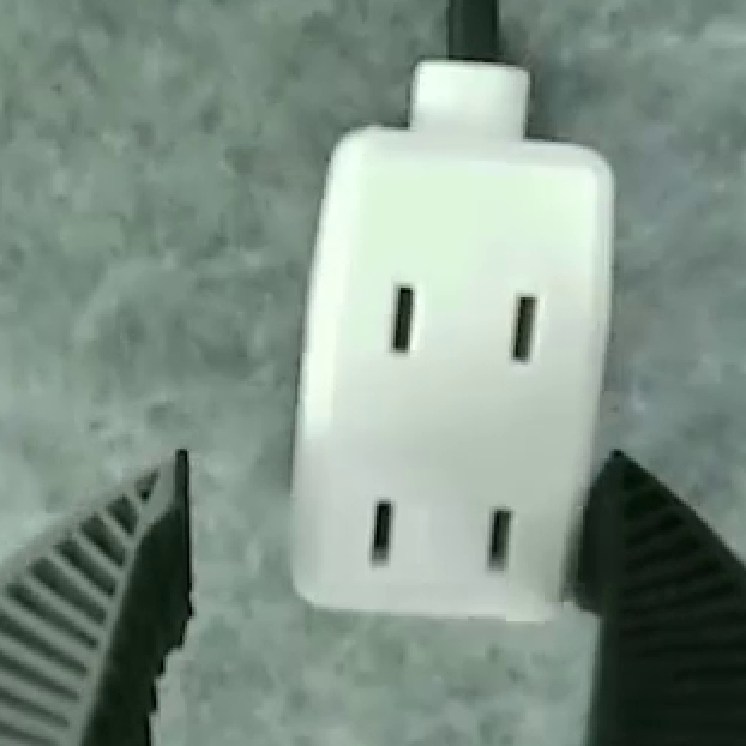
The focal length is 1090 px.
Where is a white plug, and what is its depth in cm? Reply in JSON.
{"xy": [461, 279], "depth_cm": 10.2}
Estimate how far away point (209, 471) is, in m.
0.12
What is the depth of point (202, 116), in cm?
11.1
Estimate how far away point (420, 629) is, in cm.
12.6
